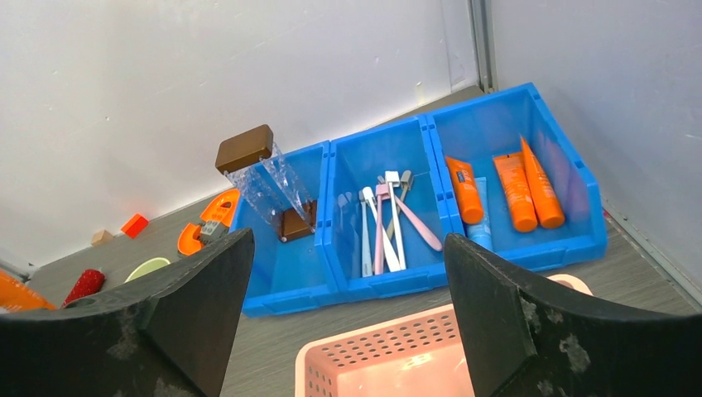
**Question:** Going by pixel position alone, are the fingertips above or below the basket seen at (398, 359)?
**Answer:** above

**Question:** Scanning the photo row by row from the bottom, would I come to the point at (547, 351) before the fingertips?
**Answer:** yes

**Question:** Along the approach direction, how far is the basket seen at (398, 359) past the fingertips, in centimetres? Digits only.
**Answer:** 4.0

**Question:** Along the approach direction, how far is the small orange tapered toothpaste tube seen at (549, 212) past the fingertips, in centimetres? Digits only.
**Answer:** 18.9

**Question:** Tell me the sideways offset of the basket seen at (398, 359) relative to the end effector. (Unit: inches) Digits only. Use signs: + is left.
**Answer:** -2.2

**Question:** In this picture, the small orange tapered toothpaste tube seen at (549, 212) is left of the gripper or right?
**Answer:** right

